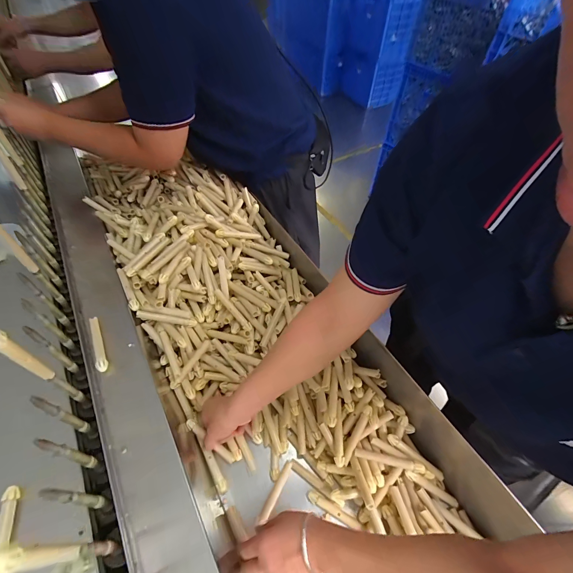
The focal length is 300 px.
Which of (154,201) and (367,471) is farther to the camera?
(154,201)

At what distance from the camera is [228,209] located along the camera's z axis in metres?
0.745

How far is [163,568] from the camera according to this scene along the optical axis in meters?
0.416

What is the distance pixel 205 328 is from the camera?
0.630 m

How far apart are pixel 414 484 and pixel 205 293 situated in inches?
20.28

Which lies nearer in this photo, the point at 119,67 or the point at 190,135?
the point at 119,67

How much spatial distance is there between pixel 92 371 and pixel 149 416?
137 mm

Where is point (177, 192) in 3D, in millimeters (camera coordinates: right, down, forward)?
(-277, -239, 770)

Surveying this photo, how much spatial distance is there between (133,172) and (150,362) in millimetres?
585

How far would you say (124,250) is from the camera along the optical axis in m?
0.663

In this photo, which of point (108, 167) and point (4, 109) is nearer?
point (4, 109)

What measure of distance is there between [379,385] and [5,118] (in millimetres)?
923

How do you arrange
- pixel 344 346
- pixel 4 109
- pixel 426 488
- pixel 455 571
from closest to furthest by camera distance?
pixel 455 571 < pixel 344 346 < pixel 426 488 < pixel 4 109

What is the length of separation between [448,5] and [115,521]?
1.930m

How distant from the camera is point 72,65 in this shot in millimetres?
954

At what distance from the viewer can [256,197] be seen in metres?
0.764

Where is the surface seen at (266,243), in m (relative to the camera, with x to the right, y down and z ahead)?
(-0.050, -0.106, 0.752)

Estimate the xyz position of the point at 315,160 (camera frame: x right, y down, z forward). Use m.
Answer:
(0.080, -0.345, 0.825)

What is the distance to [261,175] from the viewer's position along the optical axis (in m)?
0.743

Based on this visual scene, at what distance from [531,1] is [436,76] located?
51.8 centimetres

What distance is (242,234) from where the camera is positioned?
712 mm

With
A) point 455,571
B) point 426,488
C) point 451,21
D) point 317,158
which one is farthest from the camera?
point 451,21

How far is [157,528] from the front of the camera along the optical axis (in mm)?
440
